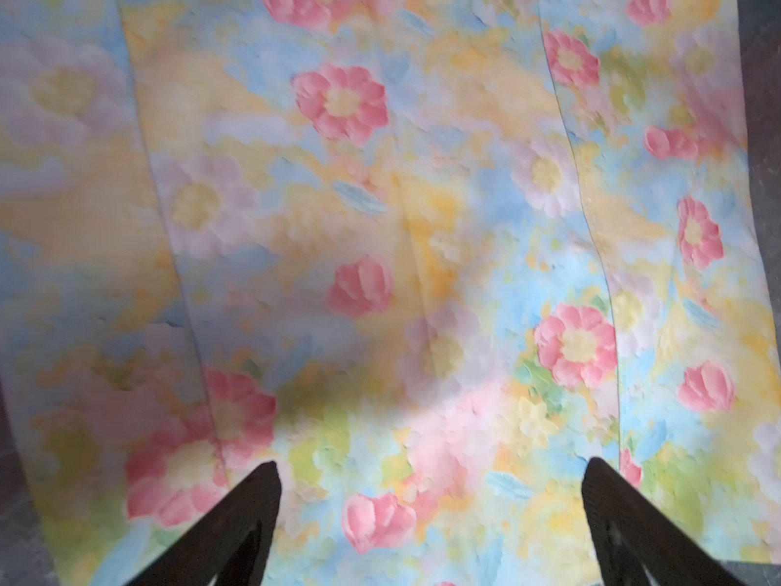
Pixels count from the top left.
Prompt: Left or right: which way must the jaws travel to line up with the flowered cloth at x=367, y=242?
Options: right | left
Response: left

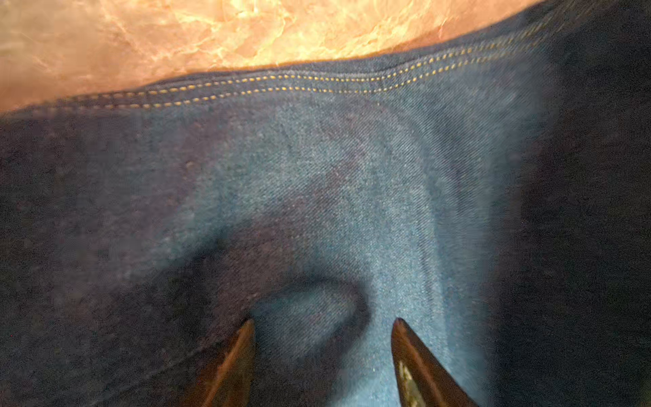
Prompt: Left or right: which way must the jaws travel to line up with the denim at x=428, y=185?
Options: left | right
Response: right

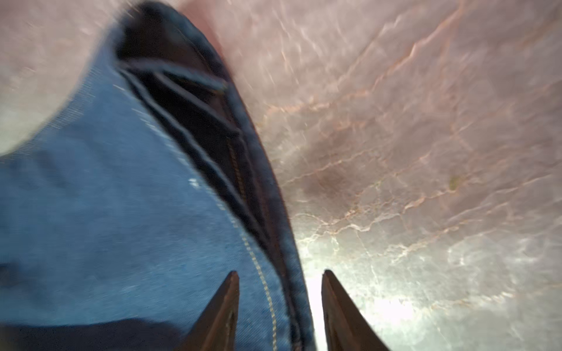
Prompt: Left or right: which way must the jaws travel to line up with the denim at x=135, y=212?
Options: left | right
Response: left

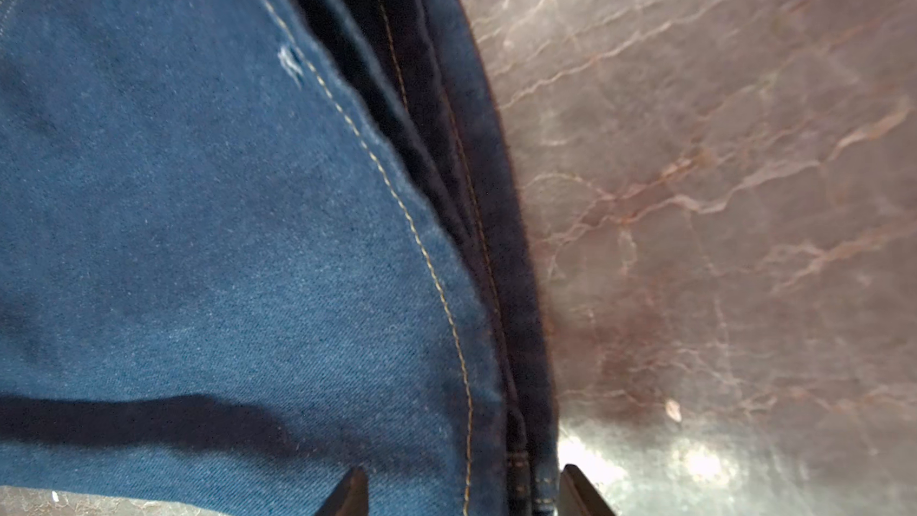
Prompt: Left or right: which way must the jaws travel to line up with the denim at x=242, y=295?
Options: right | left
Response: left

